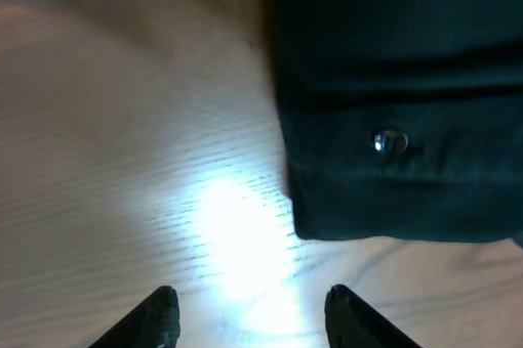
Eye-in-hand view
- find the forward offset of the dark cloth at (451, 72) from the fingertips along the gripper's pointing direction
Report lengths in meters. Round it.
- Approximately 0.10 m.
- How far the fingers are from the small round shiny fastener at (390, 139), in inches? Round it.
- The gap is 5 in.
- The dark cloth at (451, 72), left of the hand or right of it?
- Right, I think.
